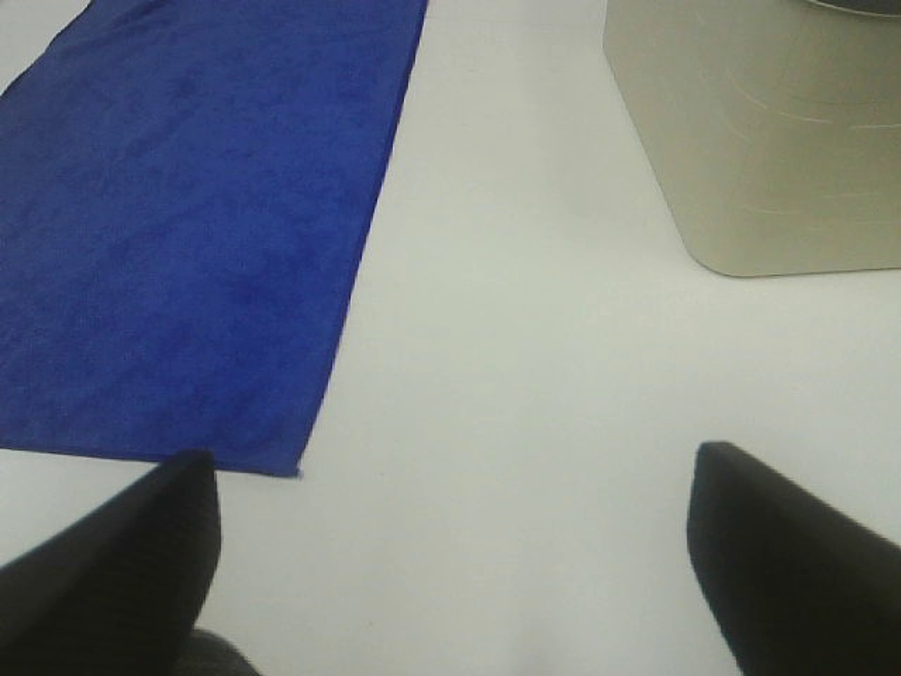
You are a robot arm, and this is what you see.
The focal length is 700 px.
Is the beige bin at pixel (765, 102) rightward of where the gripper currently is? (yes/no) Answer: Yes
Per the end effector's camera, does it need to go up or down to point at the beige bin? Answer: Up
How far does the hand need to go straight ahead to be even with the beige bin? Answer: ~265 millimeters
